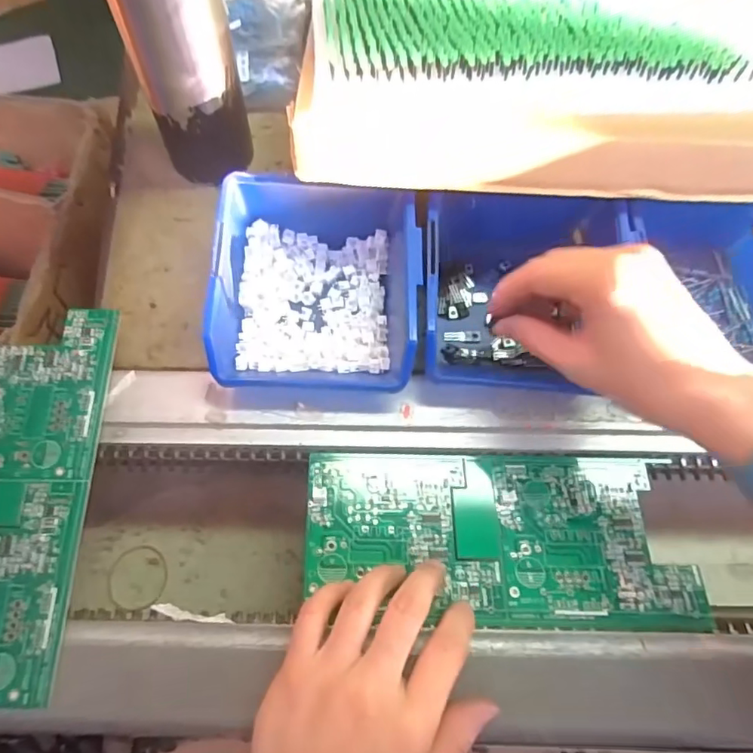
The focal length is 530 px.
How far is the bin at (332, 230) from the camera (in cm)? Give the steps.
Edges: (208, 281), (422, 281)
Real size ≈ 13.5 cm
Size in pixels = 422 − 208 = 214 px
Depth = focal length × real size / size in pixels = 530 × 13.5 / 214 = 33.4 cm
